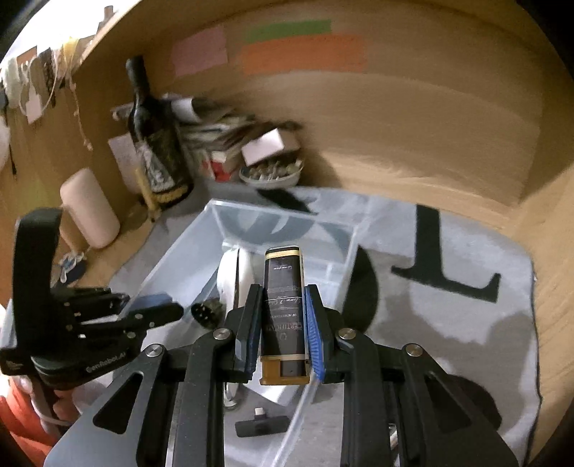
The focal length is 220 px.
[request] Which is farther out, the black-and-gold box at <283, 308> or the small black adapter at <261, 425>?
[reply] The small black adapter.
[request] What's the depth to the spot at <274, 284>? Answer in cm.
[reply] 11cm.
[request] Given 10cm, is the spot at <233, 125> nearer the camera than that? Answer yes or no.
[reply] No.
